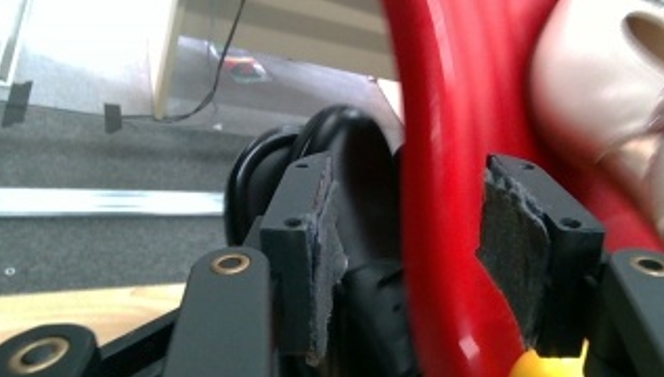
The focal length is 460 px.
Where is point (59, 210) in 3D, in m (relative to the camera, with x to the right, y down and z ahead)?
(-0.696, 0.056, 1.214)

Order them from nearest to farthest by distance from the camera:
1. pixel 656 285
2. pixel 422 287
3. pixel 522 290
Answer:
pixel 656 285
pixel 522 290
pixel 422 287

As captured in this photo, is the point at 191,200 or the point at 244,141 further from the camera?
the point at 244,141

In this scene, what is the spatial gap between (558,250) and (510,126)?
0.384ft

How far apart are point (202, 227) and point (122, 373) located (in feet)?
4.348

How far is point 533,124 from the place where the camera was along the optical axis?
187 millimetres

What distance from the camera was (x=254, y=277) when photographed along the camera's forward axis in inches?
2.70

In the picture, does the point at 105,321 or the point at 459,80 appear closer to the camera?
the point at 459,80

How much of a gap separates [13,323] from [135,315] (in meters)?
0.092

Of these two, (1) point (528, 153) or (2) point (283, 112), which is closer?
(1) point (528, 153)

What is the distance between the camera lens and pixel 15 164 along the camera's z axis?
126.6 centimetres

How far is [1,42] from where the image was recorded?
1.566 m

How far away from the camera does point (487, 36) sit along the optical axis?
18.6 centimetres

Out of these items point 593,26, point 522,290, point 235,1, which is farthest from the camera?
point 235,1

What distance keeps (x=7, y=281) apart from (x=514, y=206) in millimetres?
1232

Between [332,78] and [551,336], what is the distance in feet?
7.566

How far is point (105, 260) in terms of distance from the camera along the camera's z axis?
1.162 meters

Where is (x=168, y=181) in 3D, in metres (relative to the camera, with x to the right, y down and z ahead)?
(-0.494, -0.023, 1.423)

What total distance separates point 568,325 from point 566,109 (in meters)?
0.118

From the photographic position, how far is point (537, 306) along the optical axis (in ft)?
0.260

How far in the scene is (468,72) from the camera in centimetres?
17.1

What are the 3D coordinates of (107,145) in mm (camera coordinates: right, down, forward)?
(-679, -132, 1431)

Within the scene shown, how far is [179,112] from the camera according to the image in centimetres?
166.9
